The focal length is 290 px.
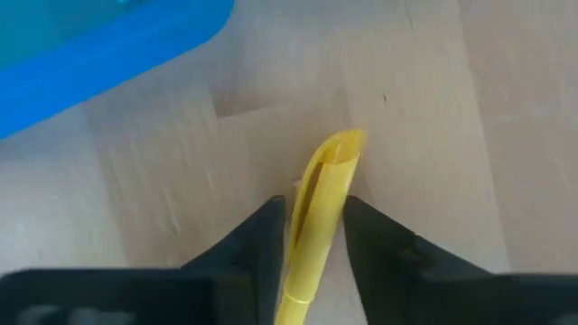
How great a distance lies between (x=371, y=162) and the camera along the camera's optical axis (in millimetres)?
101

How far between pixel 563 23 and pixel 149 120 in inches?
5.70

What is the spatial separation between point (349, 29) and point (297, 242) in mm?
75

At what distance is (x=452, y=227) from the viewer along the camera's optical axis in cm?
10.4

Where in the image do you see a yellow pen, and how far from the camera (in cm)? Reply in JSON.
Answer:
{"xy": [316, 203], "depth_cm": 10.1}

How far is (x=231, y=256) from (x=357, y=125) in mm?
62

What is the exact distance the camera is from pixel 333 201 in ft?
0.328

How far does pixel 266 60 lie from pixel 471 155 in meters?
0.079

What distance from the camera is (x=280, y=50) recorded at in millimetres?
96

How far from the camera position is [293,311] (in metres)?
0.103

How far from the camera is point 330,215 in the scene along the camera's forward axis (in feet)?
0.330

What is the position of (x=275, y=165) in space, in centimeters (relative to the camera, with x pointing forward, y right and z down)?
(10.0, -0.5, 0.1)

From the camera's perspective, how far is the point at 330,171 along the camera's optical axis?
0.100 meters

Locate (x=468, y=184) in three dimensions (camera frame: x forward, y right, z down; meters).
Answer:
(0.103, 0.063, 0.008)

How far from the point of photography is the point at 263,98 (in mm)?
97
